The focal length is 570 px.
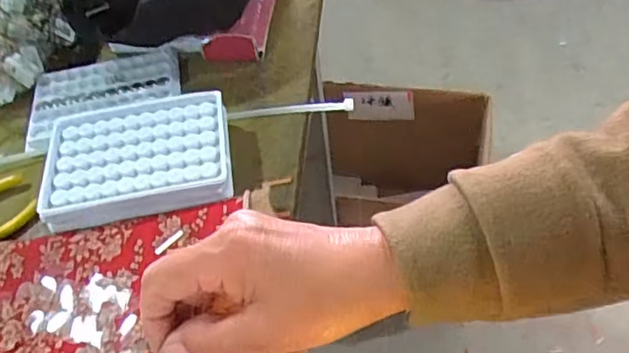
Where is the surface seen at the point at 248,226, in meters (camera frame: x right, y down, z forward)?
(-0.032, 0.024, 0.278)

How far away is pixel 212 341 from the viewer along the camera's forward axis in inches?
10.89

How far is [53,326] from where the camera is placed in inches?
13.74

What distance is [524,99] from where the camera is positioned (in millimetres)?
1464

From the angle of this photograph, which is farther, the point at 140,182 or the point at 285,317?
the point at 140,182

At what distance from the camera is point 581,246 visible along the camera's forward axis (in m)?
0.28

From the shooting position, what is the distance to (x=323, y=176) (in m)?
0.74

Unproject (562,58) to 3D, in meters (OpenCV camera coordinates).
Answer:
(0.646, -0.307, 1.490)

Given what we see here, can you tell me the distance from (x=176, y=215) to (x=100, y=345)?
93 millimetres

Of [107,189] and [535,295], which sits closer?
[535,295]

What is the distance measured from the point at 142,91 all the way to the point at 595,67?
1.33 m

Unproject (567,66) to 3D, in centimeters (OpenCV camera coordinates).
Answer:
(65.5, -28.5, 148.1)

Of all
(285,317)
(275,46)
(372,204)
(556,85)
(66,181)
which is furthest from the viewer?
(556,85)

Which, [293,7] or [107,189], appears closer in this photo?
[107,189]

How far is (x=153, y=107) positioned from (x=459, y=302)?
271 mm

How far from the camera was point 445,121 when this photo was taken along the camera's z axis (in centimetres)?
107.1

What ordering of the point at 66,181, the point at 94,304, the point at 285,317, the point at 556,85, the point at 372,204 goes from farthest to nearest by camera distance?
the point at 556,85
the point at 372,204
the point at 66,181
the point at 94,304
the point at 285,317

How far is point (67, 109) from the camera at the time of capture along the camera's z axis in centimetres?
47.9

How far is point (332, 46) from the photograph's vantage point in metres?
1.66

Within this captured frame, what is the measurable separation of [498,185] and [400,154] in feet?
2.92

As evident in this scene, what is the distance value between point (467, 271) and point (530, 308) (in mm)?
50

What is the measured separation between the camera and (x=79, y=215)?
0.39 meters

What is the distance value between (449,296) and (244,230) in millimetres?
106
